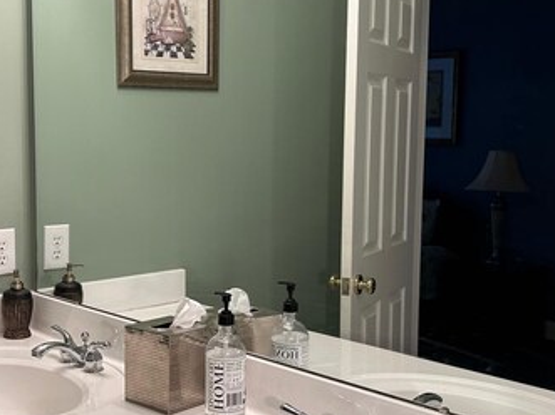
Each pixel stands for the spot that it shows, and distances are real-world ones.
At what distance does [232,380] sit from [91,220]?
767mm

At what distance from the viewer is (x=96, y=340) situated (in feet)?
6.27

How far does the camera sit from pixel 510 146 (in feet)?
3.88

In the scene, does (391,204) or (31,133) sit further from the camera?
(31,133)

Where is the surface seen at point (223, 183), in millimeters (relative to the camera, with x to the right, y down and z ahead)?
(-115, -52, 1733)

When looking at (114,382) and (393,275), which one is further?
(114,382)

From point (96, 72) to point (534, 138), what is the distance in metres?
1.16

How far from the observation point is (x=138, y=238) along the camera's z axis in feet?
6.38

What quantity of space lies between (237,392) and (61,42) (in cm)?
105

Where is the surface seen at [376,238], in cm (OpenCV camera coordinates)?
(17, 5, 142)

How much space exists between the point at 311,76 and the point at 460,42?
362 millimetres

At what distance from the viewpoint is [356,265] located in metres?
1.46

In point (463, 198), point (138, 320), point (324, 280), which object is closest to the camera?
point (463, 198)

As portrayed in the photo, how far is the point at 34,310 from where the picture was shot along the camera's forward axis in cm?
210

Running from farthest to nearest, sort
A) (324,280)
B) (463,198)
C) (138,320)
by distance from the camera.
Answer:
(138,320), (324,280), (463,198)

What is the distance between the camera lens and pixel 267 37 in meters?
1.63

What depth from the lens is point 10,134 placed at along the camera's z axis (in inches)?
79.6

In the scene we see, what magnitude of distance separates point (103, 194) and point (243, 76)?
0.54 meters

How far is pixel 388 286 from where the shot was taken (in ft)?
4.65

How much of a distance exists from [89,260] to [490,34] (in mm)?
1213

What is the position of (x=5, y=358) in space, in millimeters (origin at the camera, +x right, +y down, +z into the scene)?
(-643, 360, 1882)

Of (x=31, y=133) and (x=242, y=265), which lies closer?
(x=242, y=265)

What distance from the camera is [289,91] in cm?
158
